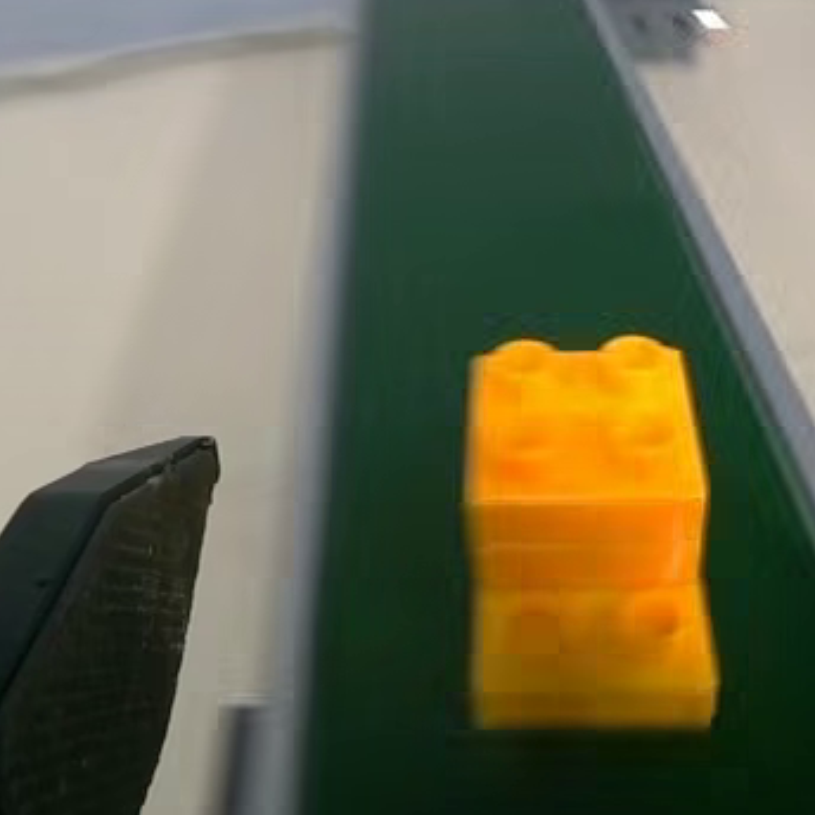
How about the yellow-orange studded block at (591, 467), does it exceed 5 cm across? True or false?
false
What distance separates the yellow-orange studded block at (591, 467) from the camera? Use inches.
4.2 in
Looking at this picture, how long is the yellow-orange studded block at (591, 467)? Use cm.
4.7 cm
